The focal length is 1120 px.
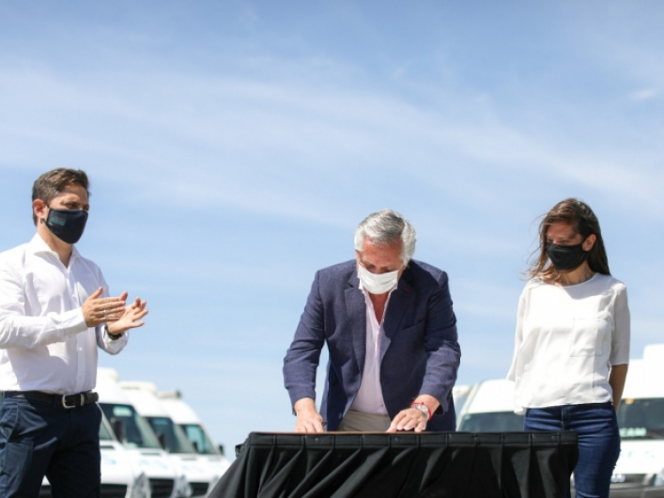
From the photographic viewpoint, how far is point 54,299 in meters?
5.39

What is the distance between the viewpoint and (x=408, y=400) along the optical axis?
4.96m

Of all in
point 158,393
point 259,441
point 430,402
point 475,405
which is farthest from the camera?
point 158,393

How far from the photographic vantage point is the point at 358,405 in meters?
5.00

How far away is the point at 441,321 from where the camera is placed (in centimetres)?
504

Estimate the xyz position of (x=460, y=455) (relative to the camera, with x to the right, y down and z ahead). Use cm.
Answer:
(46, 74, 402)

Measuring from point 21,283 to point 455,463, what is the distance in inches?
94.2

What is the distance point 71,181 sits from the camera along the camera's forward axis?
5496mm

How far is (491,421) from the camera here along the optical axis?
43.0ft

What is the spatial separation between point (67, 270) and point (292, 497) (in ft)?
6.84

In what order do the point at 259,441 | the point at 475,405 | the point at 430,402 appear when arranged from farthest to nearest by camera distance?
the point at 475,405 → the point at 430,402 → the point at 259,441

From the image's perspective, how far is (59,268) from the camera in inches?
215

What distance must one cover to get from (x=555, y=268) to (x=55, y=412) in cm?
248

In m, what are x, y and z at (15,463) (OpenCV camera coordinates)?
(-1.45, 0.99, 5.16)

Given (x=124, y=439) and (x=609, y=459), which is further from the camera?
(x=124, y=439)

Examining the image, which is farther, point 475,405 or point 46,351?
point 475,405

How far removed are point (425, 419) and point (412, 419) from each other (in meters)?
0.10

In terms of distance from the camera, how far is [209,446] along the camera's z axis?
74.9ft

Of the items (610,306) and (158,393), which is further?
(158,393)

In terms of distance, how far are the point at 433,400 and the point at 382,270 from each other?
1.95 ft

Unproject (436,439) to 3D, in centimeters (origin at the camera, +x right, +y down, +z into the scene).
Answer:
(37, 68, 401)

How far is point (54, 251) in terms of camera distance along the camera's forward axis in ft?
18.0

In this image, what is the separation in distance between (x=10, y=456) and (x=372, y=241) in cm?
198
